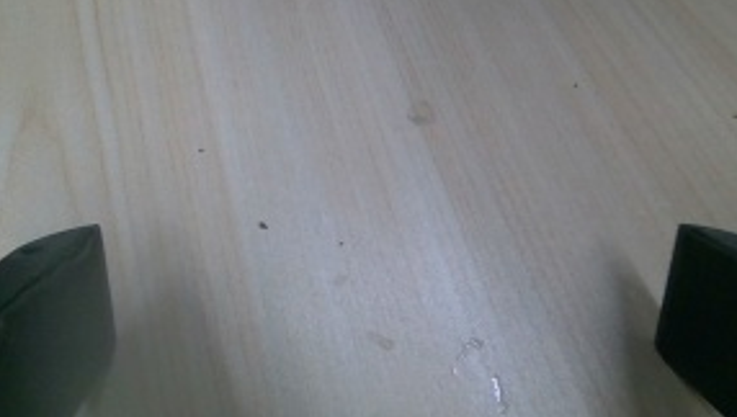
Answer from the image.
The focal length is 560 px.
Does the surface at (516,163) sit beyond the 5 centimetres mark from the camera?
Yes
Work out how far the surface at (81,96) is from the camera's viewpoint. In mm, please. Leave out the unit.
117
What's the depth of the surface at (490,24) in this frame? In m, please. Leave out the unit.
0.132
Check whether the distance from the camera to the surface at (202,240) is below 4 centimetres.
No
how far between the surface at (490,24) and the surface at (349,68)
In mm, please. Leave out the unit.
36
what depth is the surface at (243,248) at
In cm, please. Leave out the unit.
10.3
